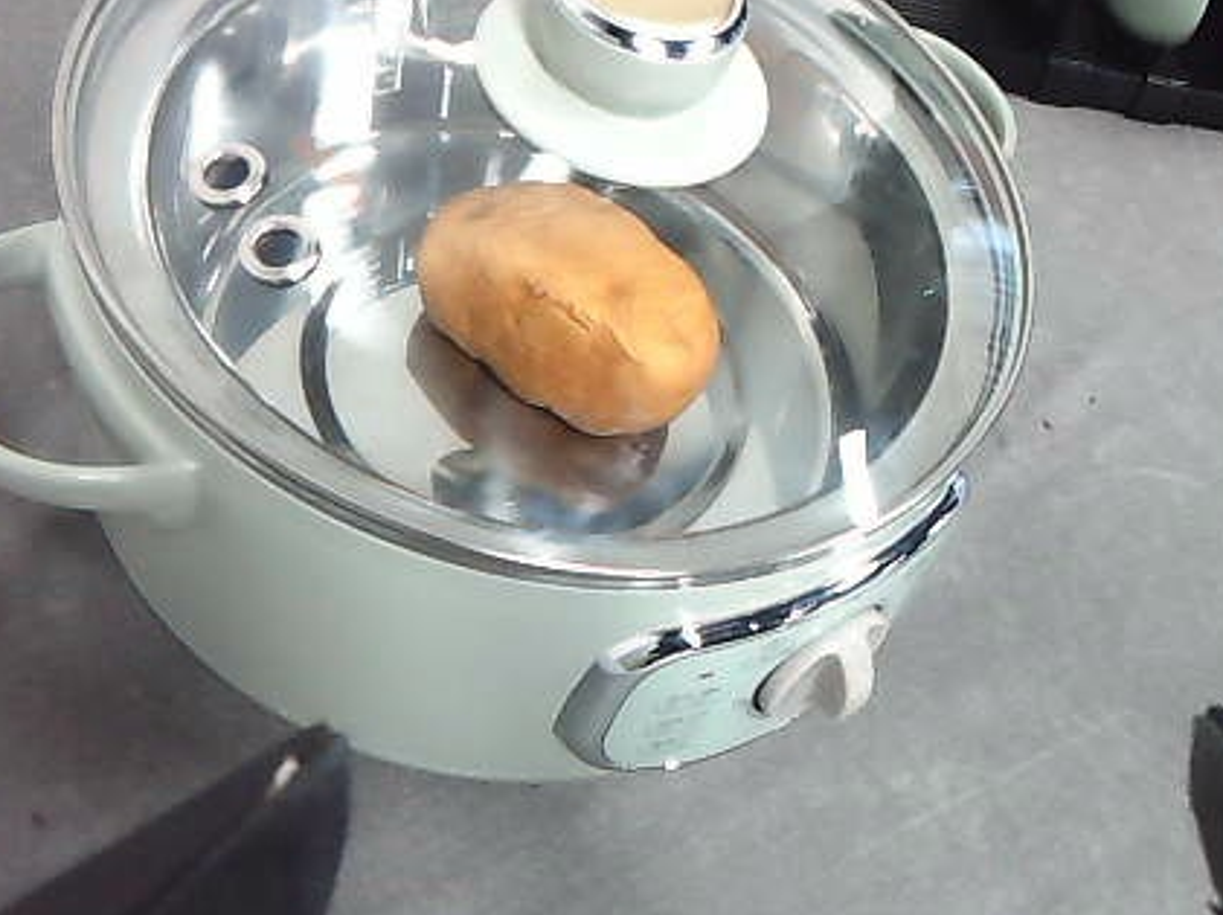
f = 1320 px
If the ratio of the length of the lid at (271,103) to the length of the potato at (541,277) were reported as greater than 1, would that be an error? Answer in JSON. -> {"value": "no"}
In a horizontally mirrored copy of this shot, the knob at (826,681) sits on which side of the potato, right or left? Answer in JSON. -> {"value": "left"}
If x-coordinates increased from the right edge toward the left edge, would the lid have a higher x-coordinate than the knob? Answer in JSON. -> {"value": "yes"}
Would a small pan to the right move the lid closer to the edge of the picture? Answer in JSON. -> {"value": "yes"}
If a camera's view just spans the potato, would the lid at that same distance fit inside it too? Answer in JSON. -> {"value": "no"}
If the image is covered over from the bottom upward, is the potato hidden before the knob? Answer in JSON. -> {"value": "no"}
